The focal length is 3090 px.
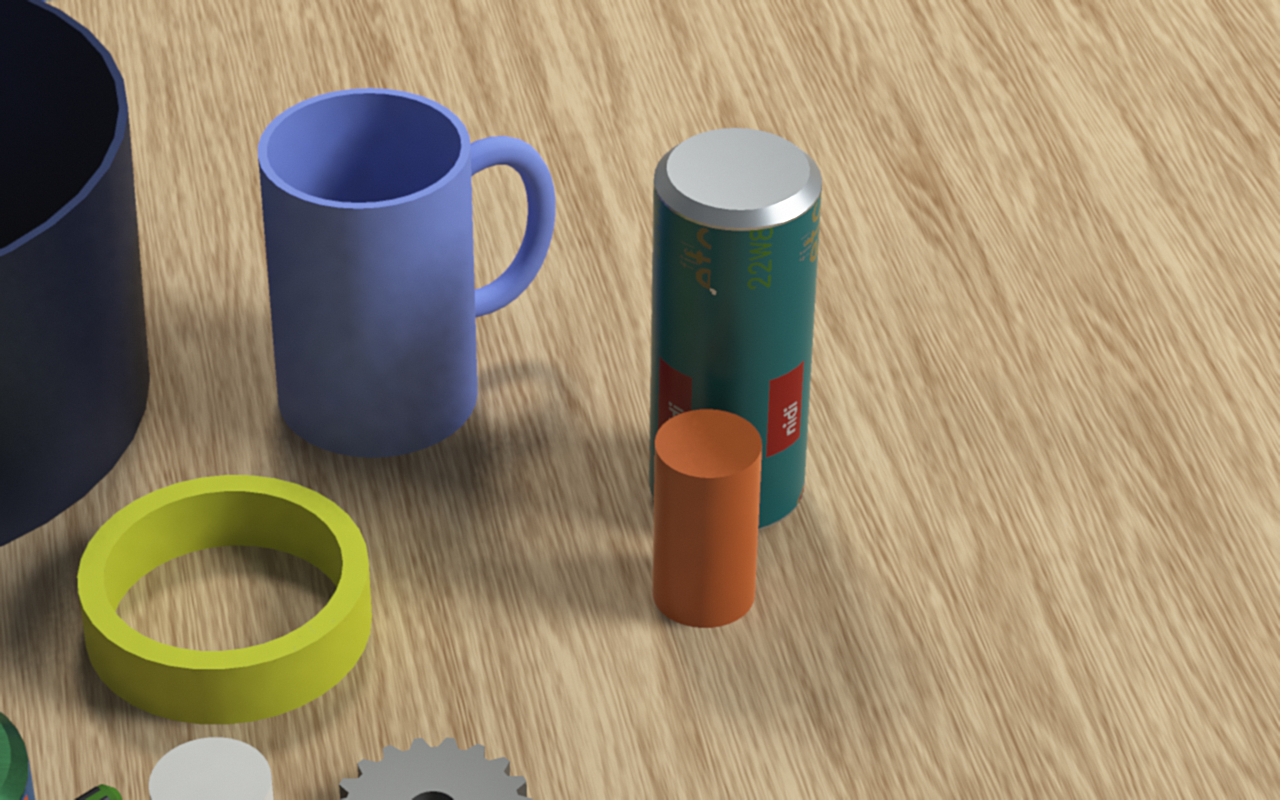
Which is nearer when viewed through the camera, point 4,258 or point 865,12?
point 4,258

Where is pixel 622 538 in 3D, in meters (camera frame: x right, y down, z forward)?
(-0.006, 0.046, 1.036)

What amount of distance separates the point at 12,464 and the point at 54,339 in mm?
46

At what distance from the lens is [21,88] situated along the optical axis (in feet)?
3.628

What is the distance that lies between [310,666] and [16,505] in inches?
5.06

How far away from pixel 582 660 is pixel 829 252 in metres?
0.239

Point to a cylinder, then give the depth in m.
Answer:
(706, 517), 0.972 m

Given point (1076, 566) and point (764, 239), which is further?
point (1076, 566)

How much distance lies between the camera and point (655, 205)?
972 millimetres

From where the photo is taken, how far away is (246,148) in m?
1.212

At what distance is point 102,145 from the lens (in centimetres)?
108.2

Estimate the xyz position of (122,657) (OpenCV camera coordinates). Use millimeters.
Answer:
(-161, 80, 961)

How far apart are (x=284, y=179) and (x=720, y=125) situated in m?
0.235

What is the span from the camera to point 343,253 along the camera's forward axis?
1.013 metres

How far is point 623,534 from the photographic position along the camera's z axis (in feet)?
3.404

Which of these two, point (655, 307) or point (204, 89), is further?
point (204, 89)

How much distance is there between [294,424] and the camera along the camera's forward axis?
3.526ft

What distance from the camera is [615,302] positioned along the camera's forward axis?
3.731 ft
